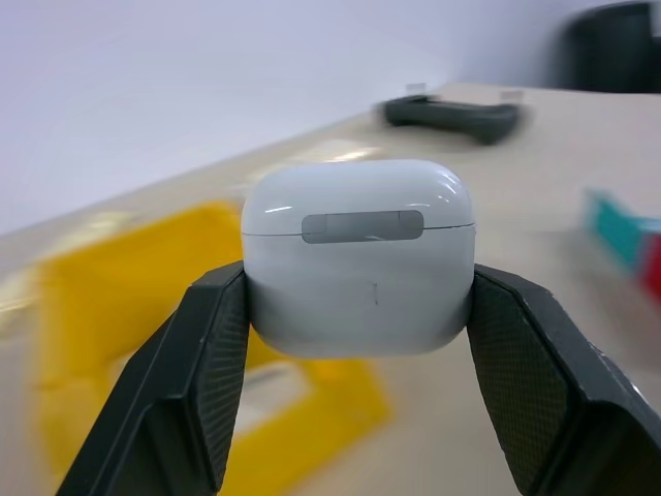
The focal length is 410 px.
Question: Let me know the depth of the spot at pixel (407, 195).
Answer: 85mm.

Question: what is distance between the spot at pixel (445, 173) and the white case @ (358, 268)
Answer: 28mm.

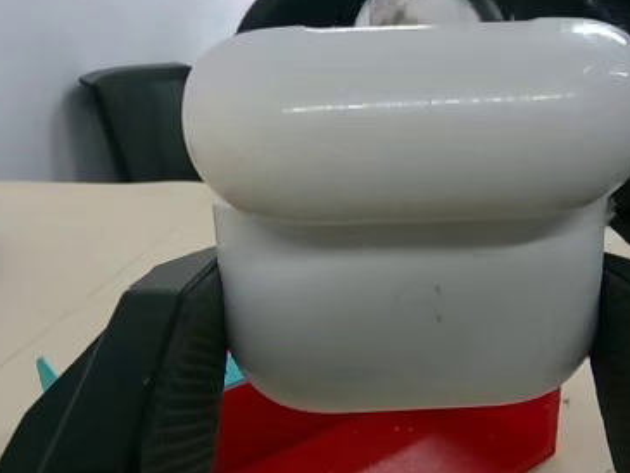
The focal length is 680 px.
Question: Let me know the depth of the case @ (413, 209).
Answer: 77mm.

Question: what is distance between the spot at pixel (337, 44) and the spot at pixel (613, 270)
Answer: 46mm.

